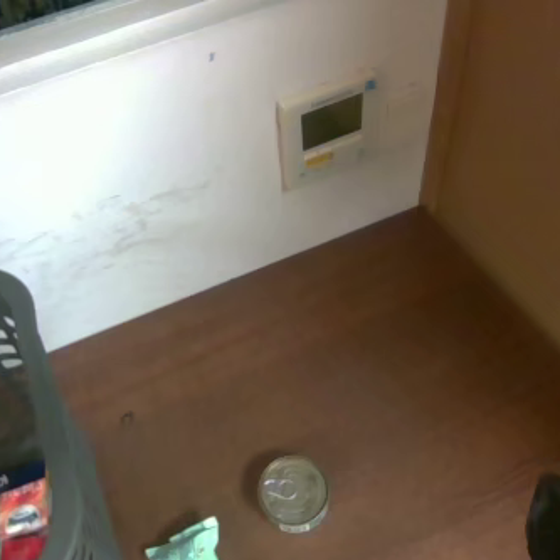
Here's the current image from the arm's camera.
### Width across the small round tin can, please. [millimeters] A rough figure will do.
71

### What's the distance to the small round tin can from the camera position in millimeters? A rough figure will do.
582

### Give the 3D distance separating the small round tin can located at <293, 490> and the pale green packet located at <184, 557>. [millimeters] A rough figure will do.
131

